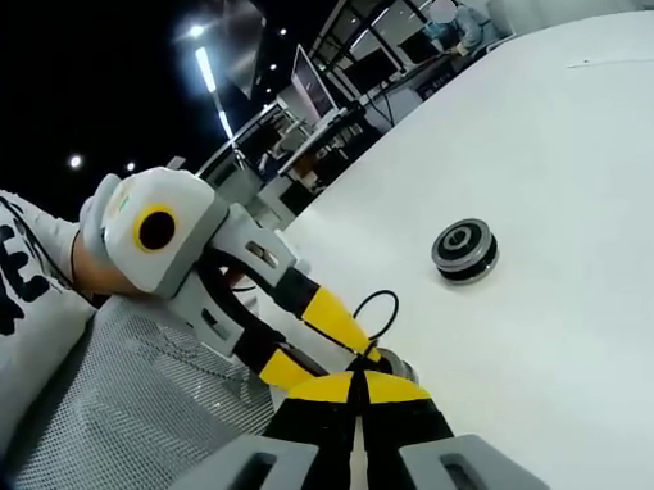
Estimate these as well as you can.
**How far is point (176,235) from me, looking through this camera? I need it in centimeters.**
14 cm

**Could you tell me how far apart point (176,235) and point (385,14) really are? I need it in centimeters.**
388 cm

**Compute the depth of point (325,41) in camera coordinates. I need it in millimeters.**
3326 mm

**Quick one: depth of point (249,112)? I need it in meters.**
4.12 m

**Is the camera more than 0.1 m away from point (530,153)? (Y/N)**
Y

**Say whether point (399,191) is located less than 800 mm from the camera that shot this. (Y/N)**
Y

